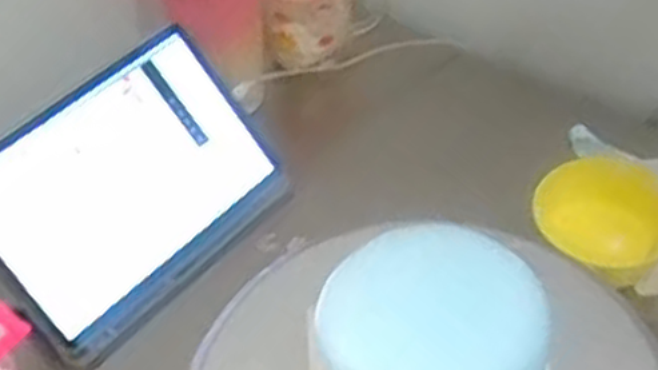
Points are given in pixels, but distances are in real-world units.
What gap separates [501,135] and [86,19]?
17.69 inches

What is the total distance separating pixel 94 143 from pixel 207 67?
124 mm

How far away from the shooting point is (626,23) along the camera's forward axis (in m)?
0.896

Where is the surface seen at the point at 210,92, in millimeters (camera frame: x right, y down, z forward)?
(-103, -80, 845)

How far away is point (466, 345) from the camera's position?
499mm

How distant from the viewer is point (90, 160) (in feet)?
2.597

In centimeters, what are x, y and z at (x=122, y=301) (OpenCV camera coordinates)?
(-16.9, 9.5, 78.9)

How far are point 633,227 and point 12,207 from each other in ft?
1.647

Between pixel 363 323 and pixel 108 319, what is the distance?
13.25 inches

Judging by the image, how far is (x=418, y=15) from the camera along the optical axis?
109.2 centimetres

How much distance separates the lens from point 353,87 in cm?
93.1

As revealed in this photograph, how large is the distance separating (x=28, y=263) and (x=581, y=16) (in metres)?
0.565

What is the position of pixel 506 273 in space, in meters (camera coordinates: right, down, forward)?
(0.094, 0.047, 0.509)

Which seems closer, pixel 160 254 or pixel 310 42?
pixel 160 254

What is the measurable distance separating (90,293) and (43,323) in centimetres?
4.4

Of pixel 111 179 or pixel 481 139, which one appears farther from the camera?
pixel 481 139

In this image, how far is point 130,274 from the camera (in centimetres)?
79.4

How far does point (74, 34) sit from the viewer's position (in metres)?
1.025

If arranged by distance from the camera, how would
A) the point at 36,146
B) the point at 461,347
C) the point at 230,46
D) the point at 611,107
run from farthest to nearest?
1. the point at 611,107
2. the point at 230,46
3. the point at 36,146
4. the point at 461,347

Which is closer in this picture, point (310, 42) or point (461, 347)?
point (461, 347)

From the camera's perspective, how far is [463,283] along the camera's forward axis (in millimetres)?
510

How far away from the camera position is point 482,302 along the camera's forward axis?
1.658ft

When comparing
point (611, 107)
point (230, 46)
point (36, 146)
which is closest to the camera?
point (36, 146)
